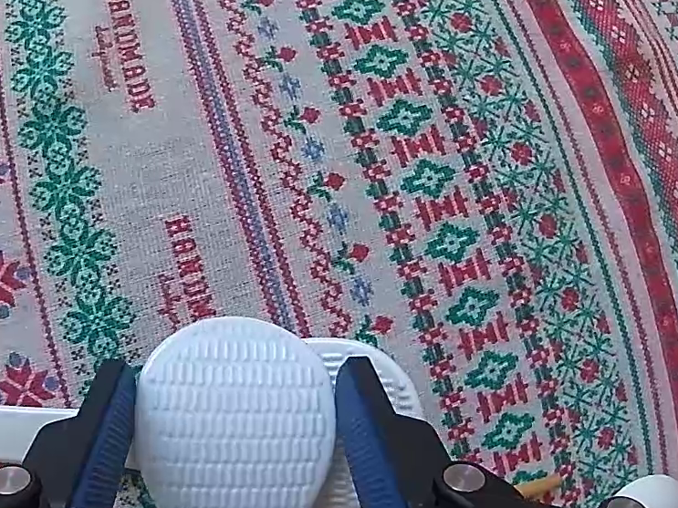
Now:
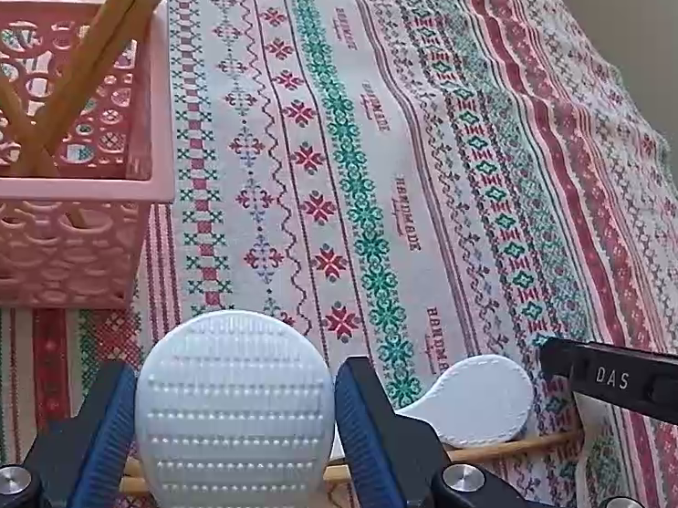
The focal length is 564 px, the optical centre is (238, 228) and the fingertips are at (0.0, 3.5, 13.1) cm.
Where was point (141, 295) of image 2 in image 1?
out of view
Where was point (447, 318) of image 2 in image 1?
[214, 233]
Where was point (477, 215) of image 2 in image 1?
[292, 10]
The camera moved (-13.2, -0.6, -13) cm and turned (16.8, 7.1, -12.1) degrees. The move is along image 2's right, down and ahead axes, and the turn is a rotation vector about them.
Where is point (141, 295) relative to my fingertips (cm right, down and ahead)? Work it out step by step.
In image 1: out of view, so can't triangulate
Depth ≈ 23.5 cm
Right of the camera = (x - centre x) * depth / focal length = (141 - 238) * 23.5 / 564 = -4.0 cm
Down from the camera = (y - centre y) * depth / focal length = (295 - 228) * 23.5 / 564 = 2.8 cm
From the fingertips = (right, down, depth) - fingertips = (-4.0, 2.8, 23.5) - (0.0, 3.5, 13.1) = (-4.0, -0.7, 10.4) cm
Would closing now pinch that exact spot? no
